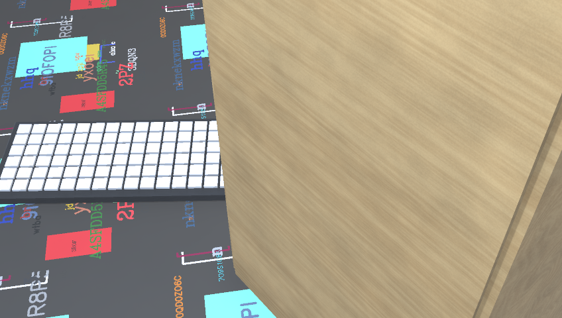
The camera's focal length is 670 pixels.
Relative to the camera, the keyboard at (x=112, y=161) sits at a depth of 82 cm.
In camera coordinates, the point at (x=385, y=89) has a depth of 36 cm.
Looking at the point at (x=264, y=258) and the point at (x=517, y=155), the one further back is the point at (x=264, y=258).
